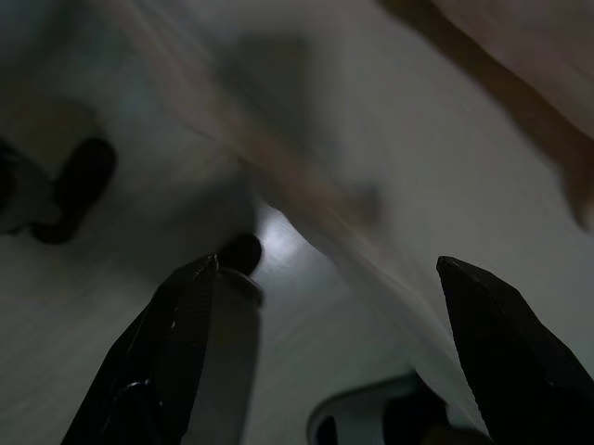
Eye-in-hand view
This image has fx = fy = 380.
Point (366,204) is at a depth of 8.2 inches.
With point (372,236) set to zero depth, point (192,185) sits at 16.2 inches.
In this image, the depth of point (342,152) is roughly 8.1 inches.
